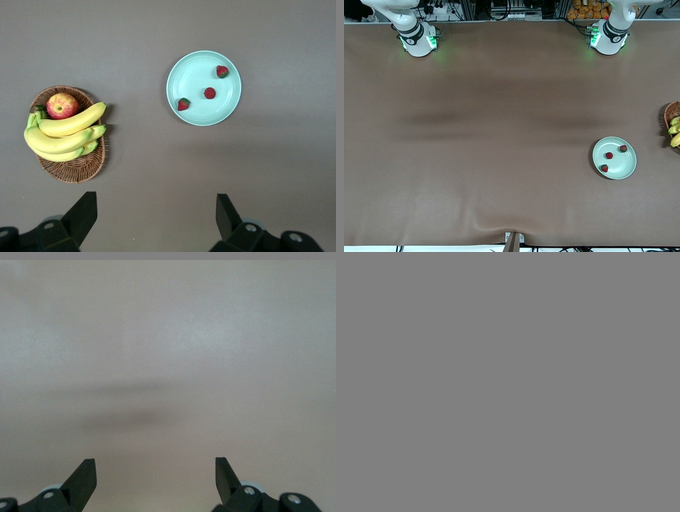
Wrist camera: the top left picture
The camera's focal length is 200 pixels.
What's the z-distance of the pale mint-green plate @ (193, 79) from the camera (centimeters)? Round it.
The camera sees the pale mint-green plate @ (193, 79) at a depth of 56 centimeters.
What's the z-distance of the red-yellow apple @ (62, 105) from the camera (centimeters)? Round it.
The camera sees the red-yellow apple @ (62, 105) at a depth of 51 centimeters.
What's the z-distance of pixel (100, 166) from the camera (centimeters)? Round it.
The camera sees pixel (100, 166) at a depth of 58 centimeters.
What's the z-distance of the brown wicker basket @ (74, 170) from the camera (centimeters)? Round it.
The camera sees the brown wicker basket @ (74, 170) at a depth of 60 centimeters.
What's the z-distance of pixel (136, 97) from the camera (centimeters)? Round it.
The camera sees pixel (136, 97) at a depth of 58 centimeters.
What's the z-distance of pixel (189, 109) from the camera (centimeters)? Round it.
The camera sees pixel (189, 109) at a depth of 57 centimeters.
